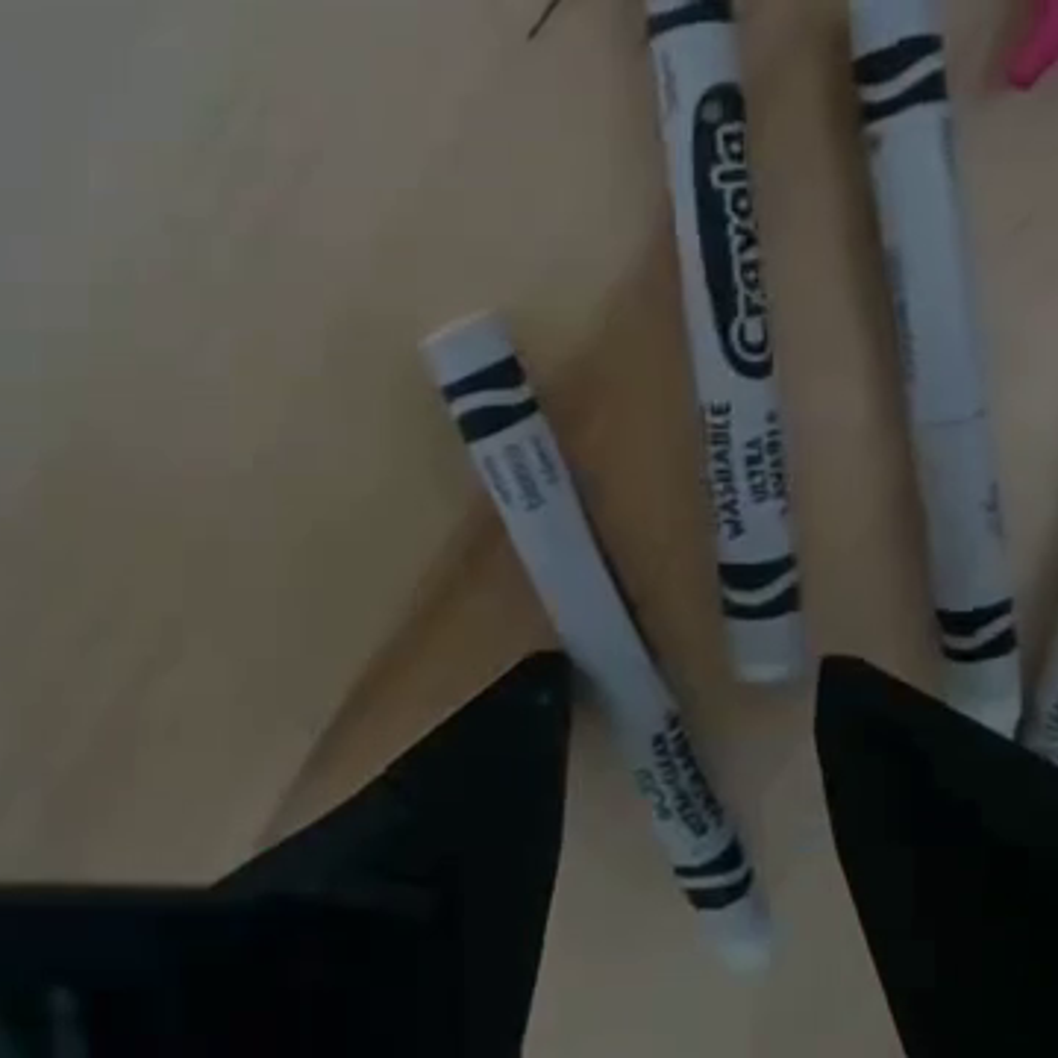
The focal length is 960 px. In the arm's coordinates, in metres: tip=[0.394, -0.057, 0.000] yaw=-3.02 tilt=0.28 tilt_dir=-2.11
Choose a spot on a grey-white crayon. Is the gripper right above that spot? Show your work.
Grey-white crayon: pixel (909, 104)
Spot straight below the gripper: (693, 696)
Error right in the picture ~ 0.020 m
Error up in the picture ~ 0.064 m
Picture right, in the arm's axes = (cos(yaw), sin(yaw)) = (cos(-3.02), sin(-3.02)) = (-0.993, -0.121)
Picture up, in the arm's axes = (-sin(yaw), cos(yaw)) = (0.121, -0.993)
Move = error right * picture right + error up * picture up = 0.020 * (-0.993, -0.121) + 0.064 * (0.121, -0.993) = (-0.012, -0.066) m
Goal = tip + move = (0.394, -0.057) + (-0.012, -0.066) = (0.382, -0.123) m
Distance to move = sqrt((-0.012)**2 + (-0.066)**2) = 0.067 m
Lined up (within 0.02 m)? 0.067 >= 0.02, so no
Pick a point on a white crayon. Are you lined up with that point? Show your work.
White crayon: pixel (504, 427)
Spot straight below the gripper: (693, 696)
Error right in the picture ~ -0.021 m
Error up in the picture ~ 0.032 m
Picture right, in the arm's axes = (cos(yaw), sin(yaw)) = (cos(-3.02), sin(-3.02)) = (-0.993, -0.121)
Picture up, in the arm's axes = (-sin(yaw), cos(yaw)) = (0.121, -0.993)
Move = error right * picture right + error up * picture up = -0.021 * (-0.993, -0.121) + 0.032 * (0.121, -0.993) = (0.025, -0.029) m
Goal = tip + move = (0.394, -0.057) + (0.025, -0.029) = (0.419, -0.086) m
Distance to move = sqrt(0.025**2 + (-0.029)**2) = 0.038 m
Lined up (within 0.02 m)? 0.038 >= 0.02, so no
